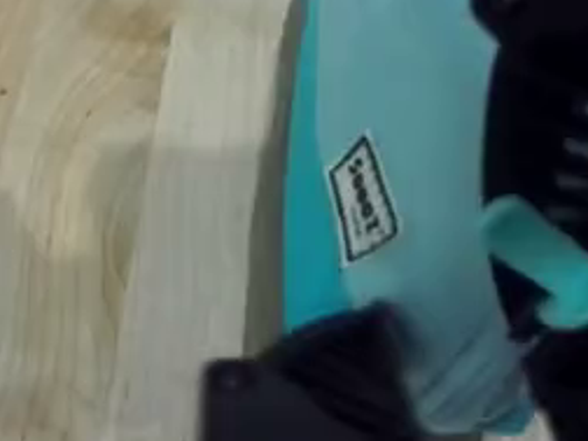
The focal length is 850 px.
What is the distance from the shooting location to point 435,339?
17.5 centimetres

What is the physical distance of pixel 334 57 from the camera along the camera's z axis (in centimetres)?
23.9

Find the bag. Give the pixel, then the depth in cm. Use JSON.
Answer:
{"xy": [402, 190], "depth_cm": 19.4}

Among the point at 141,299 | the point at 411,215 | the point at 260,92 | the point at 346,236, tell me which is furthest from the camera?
the point at 260,92

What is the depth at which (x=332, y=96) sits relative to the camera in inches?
9.20

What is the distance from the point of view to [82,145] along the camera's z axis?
0.277 metres

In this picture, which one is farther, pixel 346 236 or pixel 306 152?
pixel 306 152

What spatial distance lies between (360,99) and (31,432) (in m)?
0.125

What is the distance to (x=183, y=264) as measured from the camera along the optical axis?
0.266 metres

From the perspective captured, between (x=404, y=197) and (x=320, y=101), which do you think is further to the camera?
(x=320, y=101)

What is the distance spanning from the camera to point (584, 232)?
0.458 ft

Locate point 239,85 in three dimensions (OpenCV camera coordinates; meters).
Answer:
(-0.020, -0.049, 0.309)

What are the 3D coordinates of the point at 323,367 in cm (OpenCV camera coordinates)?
(0.4, 2.3, 13.1)

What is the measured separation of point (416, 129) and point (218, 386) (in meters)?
0.096

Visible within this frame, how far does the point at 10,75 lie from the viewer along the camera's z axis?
28.3cm

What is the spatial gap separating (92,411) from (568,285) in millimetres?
148

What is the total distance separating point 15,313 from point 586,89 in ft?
0.553

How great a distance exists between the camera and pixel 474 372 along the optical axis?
0.169 m
